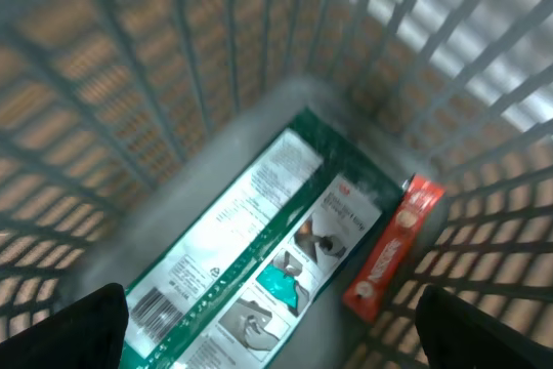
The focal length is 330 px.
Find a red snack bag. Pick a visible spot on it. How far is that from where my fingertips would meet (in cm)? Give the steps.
Where the fingertips would meet: at (266, 302), depth ≈ 9.5 cm
Red snack bag: at (362, 297), depth ≈ 30.6 cm
Ahead = object depth − fingertip depth = 30.6 − 9.5 = 21.1 cm
Right of the fingertips ≈ 8.6 cm
Down from the fingertips ≈ 7.1 cm
Straight-line distance = √(ahead² + right² + down²) = √(21.1² + 8.6² + 7.1²) = 23.9 cm
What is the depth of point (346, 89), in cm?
35.1
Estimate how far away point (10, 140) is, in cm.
15.0
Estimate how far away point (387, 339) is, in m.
0.265
